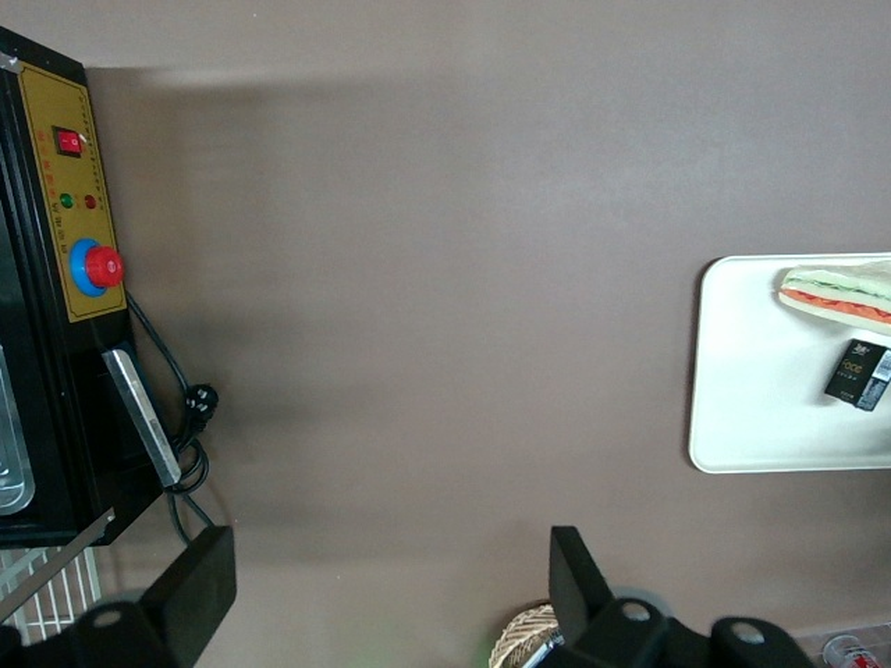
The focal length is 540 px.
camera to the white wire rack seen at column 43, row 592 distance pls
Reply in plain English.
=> From the viewpoint of this photo, the white wire rack seen at column 43, row 592 is 63.5cm away.
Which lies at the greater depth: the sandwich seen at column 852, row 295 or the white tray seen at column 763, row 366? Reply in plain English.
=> Comparing the white tray seen at column 763, row 366 and the sandwich seen at column 852, row 295, the more distant object is the white tray.
